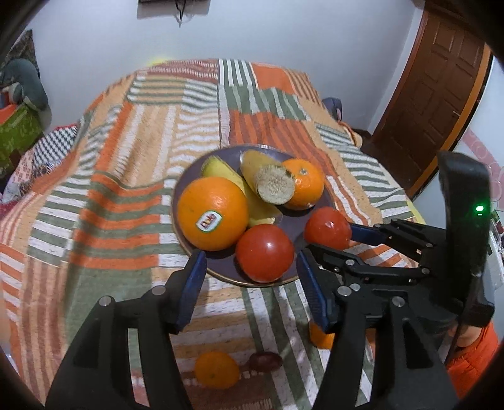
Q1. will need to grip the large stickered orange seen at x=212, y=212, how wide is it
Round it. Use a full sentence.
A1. The width of the large stickered orange seen at x=212, y=212 is 6 centimetres.

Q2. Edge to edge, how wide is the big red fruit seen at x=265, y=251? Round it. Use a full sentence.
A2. Side to side, the width of the big red fruit seen at x=265, y=251 is about 5 centimetres.

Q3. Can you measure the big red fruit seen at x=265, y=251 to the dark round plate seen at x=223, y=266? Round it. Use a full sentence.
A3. Going straight from the big red fruit seen at x=265, y=251 to the dark round plate seen at x=223, y=266 covers 5 centimetres.

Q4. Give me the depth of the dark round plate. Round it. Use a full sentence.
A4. In camera coordinates, the dark round plate has a depth of 17 centimetres.

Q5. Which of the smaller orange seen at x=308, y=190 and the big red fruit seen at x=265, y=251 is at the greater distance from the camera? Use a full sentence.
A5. Between the big red fruit seen at x=265, y=251 and the smaller orange seen at x=308, y=190, the one that lies farther from the camera is the smaller orange.

